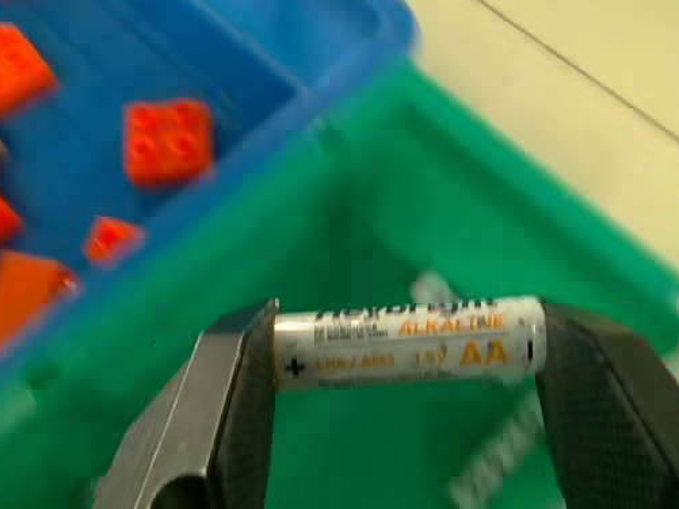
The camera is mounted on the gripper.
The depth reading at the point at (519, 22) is 24.6 cm.
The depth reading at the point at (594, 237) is 14.3 cm.
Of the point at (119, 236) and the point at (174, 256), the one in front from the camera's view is the point at (174, 256).
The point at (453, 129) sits 15.3 cm from the camera.
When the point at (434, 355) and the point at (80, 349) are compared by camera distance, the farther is the point at (80, 349).
